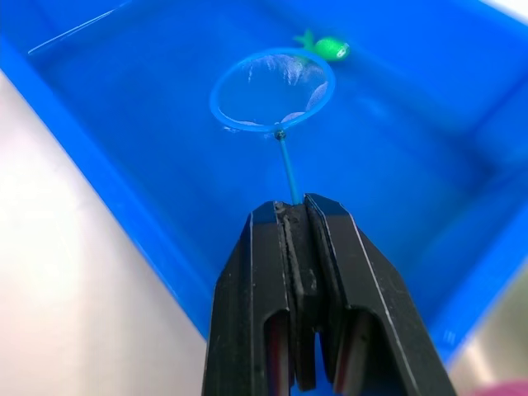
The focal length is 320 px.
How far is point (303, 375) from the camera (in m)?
0.064
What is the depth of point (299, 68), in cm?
17.9
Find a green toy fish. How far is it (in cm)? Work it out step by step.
Pixel: (331, 49)
Opposite edges: (296, 36), (347, 56)
Size in pixels = √((347 − 296)² + (56 − 36)²) = 55 px
True size ≈ 3.9 cm
Depth = focal length × true size / size in pixels = 320 × 3.9 / 55 = 22.7 cm
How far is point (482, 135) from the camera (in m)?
0.182
